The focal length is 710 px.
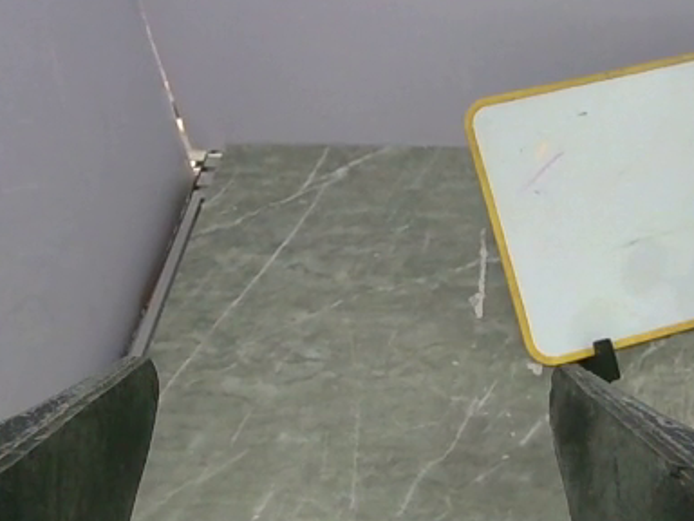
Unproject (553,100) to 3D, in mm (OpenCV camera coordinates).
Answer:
(163, -126, 559)

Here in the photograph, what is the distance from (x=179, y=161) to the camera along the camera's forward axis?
0.761m

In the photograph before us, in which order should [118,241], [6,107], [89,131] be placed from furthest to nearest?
[118,241]
[89,131]
[6,107]

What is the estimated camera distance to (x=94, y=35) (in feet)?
1.919

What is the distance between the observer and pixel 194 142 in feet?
2.578

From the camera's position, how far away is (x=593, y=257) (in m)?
0.543

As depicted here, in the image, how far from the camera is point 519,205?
54.4 centimetres

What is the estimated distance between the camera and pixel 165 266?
2.213 ft

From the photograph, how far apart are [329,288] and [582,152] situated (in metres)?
0.240

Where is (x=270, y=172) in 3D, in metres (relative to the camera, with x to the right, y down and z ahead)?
(-0.080, -0.090, 0.742)

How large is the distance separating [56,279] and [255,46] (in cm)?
29.9

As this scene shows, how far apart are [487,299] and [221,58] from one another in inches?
13.76

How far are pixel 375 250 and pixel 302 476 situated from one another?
227 mm

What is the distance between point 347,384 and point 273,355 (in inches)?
2.73

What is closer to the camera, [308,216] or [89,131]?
[89,131]

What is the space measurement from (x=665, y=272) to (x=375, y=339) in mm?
236

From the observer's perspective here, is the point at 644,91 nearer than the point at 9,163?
No

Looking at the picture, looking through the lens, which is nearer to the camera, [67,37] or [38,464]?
[38,464]

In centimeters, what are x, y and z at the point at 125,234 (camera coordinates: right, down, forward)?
(-20.0, -2.3, 64.4)

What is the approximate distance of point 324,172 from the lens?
0.734 meters

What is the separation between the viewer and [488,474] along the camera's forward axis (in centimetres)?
49.9

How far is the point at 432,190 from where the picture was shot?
0.700 meters

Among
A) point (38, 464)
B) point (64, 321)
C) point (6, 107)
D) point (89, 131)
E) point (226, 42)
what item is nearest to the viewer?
point (38, 464)
